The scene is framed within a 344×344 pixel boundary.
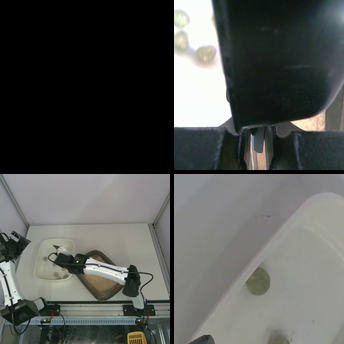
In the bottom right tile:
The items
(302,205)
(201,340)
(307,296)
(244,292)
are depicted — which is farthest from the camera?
(307,296)

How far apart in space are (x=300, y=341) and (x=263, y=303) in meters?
0.08

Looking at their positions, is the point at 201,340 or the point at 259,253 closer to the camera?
the point at 201,340

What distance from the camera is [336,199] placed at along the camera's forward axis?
16.13 inches

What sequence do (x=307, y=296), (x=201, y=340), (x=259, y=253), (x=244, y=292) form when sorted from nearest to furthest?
(x=201, y=340)
(x=259, y=253)
(x=244, y=292)
(x=307, y=296)

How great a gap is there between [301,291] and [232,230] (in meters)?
0.13

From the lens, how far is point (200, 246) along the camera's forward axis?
1.348ft

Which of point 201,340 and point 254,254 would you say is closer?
point 201,340

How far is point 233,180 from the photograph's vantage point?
0.44 meters

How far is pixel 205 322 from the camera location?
0.40 m

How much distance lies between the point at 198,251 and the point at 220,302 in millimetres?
96

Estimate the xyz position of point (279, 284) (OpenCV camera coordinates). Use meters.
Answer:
(0.029, 0.036, 0.451)

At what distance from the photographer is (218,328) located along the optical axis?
0.41m

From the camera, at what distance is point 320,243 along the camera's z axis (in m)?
0.48

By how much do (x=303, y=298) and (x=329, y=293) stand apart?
47 mm

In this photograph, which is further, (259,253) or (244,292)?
(244,292)

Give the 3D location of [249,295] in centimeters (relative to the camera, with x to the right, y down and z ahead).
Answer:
(-1.1, 4.8, 43.1)

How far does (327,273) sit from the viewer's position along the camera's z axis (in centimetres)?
48.7

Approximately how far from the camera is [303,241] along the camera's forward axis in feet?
1.55

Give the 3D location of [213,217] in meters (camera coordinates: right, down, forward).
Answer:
(-0.054, -0.050, 0.421)

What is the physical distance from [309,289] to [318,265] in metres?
0.04

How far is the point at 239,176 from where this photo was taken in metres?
0.44

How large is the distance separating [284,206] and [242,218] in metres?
0.07
